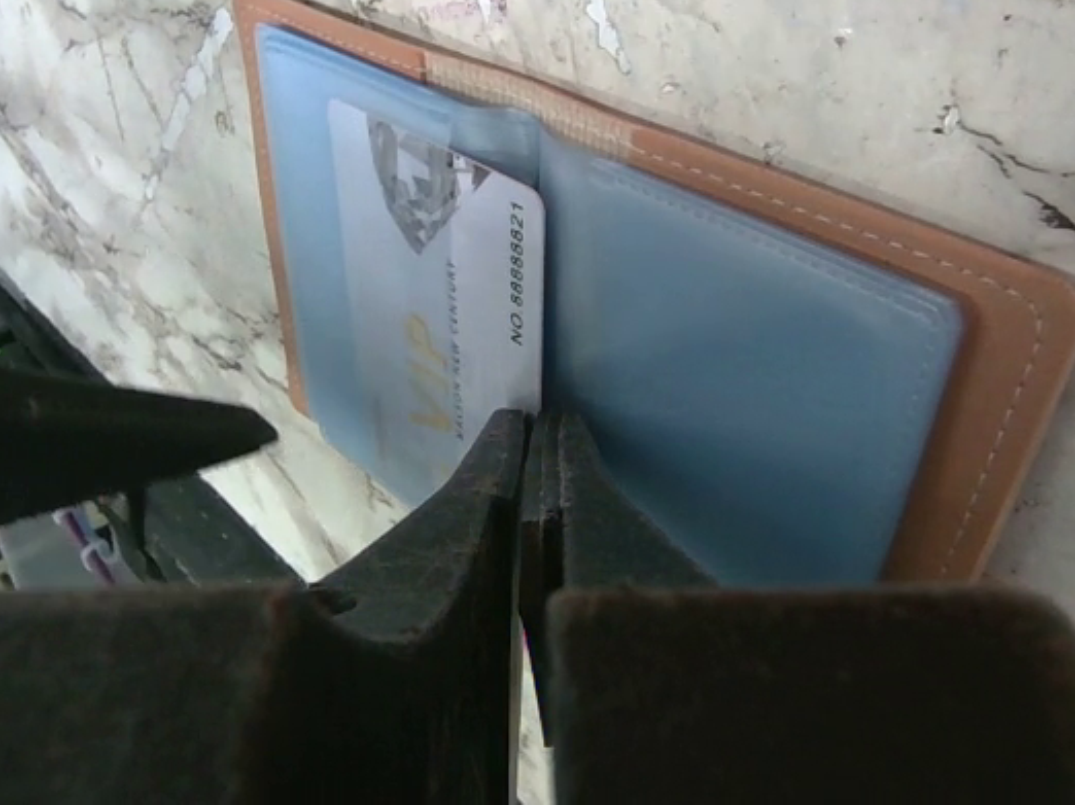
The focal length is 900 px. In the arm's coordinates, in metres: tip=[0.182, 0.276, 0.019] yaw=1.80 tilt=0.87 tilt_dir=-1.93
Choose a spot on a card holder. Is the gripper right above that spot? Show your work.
Card holder: at (744, 351)
Where the gripper would land: (574, 407)
Offset right in the picture ≈ 0.036 m
Offset up in the picture ≈ 0.026 m
Picture right, in the arm's axes = (cos(yaw), sin(yaw)) = (cos(1.80), sin(1.80)) = (-0.227, 0.974)
Picture up, in the arm's axes = (-sin(yaw), cos(yaw)) = (-0.974, -0.227)
Move = offset right · picture right + offset up · picture up = 0.036 · (-0.227, 0.974) + 0.026 · (-0.974, -0.227) = (-0.033, 0.029) m
Goal = tip + move = (0.182, 0.276) + (-0.033, 0.029) = (0.149, 0.305) m
Length of the move = √((-0.033)² + 0.029²) = 0.044 m
Lined up (within 0.02 m)? 0.044 ≥ 0.02, so no
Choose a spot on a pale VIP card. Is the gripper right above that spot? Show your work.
Pale VIP card: at (441, 219)
Where the gripper would land: (574, 407)
Offset right in the picture ≈ -0.025 m
Offset up in the picture ≈ 0.030 m
Picture right, in the arm's axes = (cos(yaw), sin(yaw)) = (cos(1.80), sin(1.80)) = (-0.227, 0.974)
Picture up, in the arm's axes = (-sin(yaw), cos(yaw)) = (-0.974, -0.227)
Move = offset right · picture right + offset up · picture up = -0.025 · (-0.227, 0.974) + 0.030 · (-0.974, -0.227) = (-0.024, -0.031) m
Goal = tip + move = (0.182, 0.276) + (-0.024, -0.031) = (0.158, 0.245) m
Length of the move = √((-0.024)² + (-0.031)²) = 0.039 m
Lined up (within 0.02 m)? 0.039 ≥ 0.02, so no
